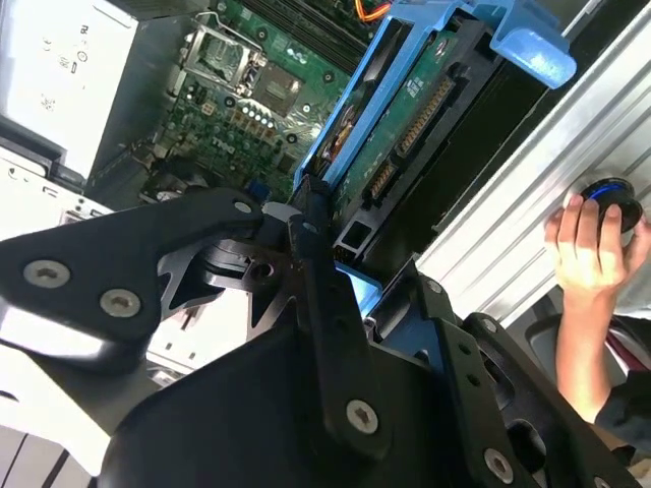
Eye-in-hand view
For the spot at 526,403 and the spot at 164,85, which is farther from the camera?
The spot at 164,85.
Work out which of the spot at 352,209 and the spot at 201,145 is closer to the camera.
The spot at 352,209.
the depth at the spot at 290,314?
Roughly 3.6 in.
